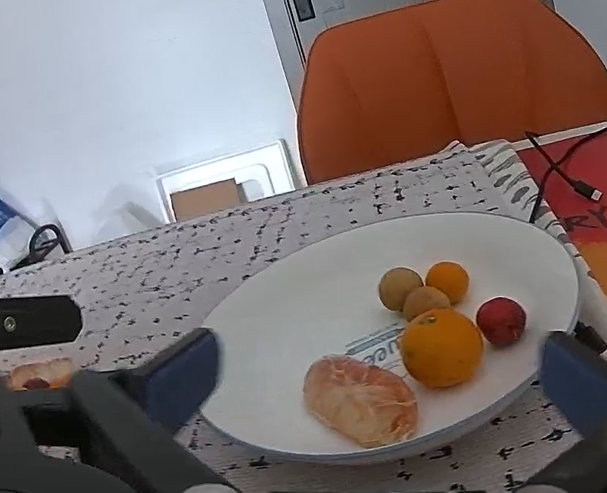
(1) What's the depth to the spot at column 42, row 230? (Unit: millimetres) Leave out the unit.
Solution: 1941
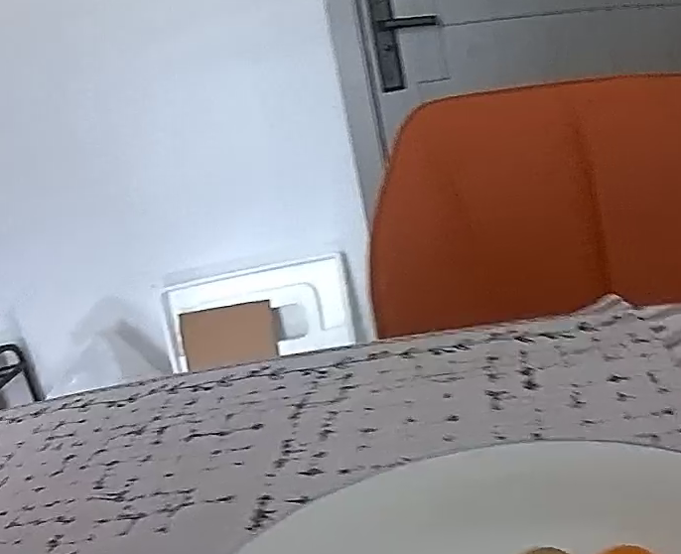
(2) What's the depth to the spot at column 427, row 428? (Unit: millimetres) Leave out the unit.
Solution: 364
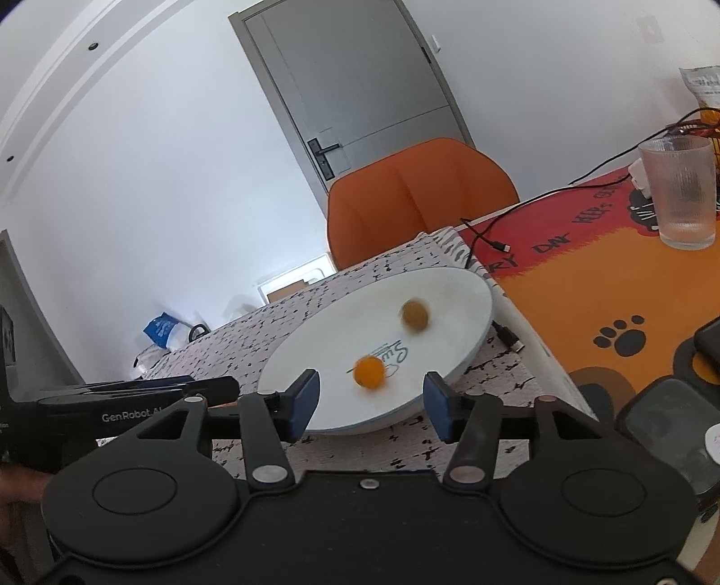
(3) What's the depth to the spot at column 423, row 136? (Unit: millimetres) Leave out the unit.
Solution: 1596
